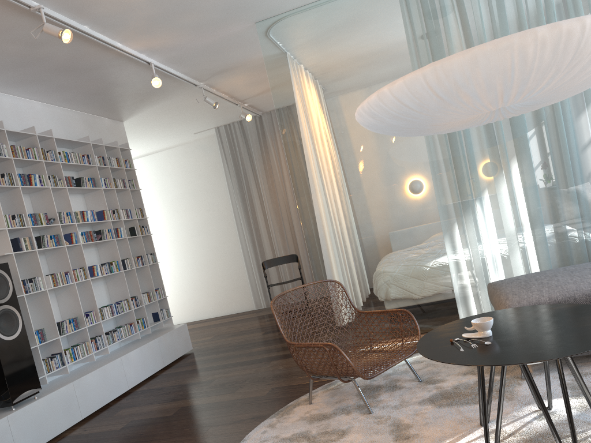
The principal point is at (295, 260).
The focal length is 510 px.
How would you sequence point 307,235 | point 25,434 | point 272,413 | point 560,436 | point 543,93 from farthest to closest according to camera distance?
point 307,235 → point 25,434 → point 272,413 → point 543,93 → point 560,436

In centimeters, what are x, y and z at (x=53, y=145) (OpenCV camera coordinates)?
(-215, -102, 453)

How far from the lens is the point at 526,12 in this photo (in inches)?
142

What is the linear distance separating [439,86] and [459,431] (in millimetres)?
1556

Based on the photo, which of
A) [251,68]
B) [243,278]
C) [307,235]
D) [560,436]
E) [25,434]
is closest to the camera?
[560,436]

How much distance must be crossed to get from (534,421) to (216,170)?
6.37m

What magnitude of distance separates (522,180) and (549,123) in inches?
17.0

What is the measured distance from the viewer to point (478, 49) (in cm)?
202

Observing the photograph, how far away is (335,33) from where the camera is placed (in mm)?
3969

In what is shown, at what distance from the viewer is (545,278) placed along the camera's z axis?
3207 mm

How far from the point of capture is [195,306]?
8.23m

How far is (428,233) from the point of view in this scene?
397 centimetres

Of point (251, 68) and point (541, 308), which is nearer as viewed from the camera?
point (541, 308)

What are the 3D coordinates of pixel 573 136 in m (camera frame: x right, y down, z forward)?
(1.98, -0.87, 3.63)

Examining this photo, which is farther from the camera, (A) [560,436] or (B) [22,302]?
(B) [22,302]

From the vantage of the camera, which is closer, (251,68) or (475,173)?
(475,173)

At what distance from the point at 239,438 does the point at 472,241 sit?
7.39 feet

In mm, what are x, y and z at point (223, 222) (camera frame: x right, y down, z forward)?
(-1125, -583, 7930)

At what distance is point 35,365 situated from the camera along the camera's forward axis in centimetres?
391

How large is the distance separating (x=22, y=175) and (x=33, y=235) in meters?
0.54

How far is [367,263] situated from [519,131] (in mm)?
1484

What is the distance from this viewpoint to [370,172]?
158 inches

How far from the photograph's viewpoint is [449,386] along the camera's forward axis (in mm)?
2954
